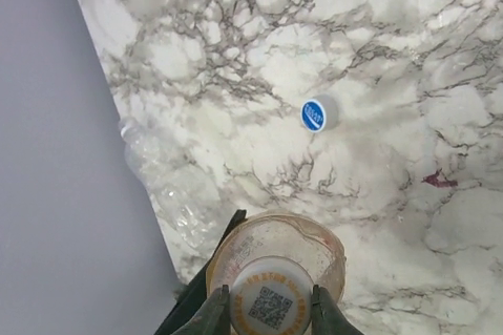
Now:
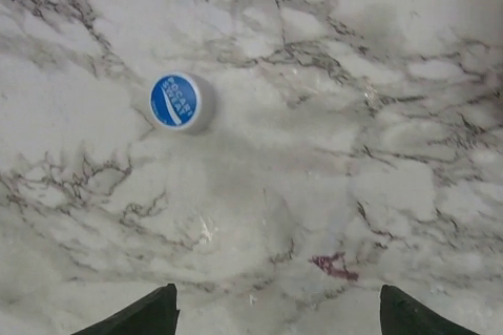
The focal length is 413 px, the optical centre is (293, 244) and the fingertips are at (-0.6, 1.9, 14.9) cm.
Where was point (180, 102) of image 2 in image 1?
[315, 115]
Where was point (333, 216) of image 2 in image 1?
[424, 146]
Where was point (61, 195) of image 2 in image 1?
[290, 188]
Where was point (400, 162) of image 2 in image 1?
[450, 91]
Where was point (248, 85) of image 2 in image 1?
[347, 87]
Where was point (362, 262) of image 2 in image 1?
[455, 170]
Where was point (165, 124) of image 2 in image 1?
[313, 130]
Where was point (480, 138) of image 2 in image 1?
[498, 47]
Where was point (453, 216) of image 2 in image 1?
out of view
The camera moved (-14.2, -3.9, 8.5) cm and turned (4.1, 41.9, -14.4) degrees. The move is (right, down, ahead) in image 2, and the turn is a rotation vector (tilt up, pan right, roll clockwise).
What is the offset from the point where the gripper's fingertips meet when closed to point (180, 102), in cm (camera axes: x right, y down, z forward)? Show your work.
Same point in image 1: (315, 115)
Lens distortion: small
Without the rotation = (315, 115) rotated by (-4.1, -41.9, 14.4) degrees = (9, 88)
Parallax in x = 9 - 180 = -171 px
Pixels from centre = 9 - 293 = -284 px
Depth = (focal length · move right - pixels from centre · move ahead) / parallax = (413 · (-14.2) - (-284) · 8.5) / (-171) = (-5864.6 - (-2414)) / (-171) = -3450.6 / (-171) = 20.2 cm
Right of the camera = (x - centre x) · depth / focal length = (180 - 293) · 20.2 / 413 = -5.5 cm
Down from the camera = (y - centre y) · depth / focal length = (102 - 244) · 20.2 / 413 = -6.9 cm
From the fingertips = (right, down, depth) - fingertips = (-5.5, -6.9, 20.2) - (-0.6, 1.9, 14.9) = (-4.9, -8.8, 5.3) cm
Between the fingers? no
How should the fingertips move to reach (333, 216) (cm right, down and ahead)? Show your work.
Same point in image 1: (424, 146)
Lens distortion: small
Without the rotation = (424, 146) rotated by (-4.1, -41.9, 14.4) degrees = (128, 172)
Parallax in x = 128 - 333 = -205 px
Pixels from centre = 128 - 293 = -165 px
Depth = (focal length · move right - pixels from centre · move ahead) / parallax = (413 · (-14.2) - (-165) · 8.5) / (-205) = (-5864.6 - (-1402.5)) / (-205) = -4462.1 / (-205) = 21.8 cm
Right of the camera = (x - centre x) · depth / focal length = (333 - 293) · 21.8 / 413 = 2.1 cm
Down from the camera = (y - centre y) · depth / focal length = (216 - 244) · 21.8 / 413 = -1.5 cm
From the fingertips = (right, down, depth) - fingertips = (2.1, -1.5, 21.8) - (-0.6, 1.9, 14.9) = (2.7, -3.4, 6.9) cm
Between the fingers? no
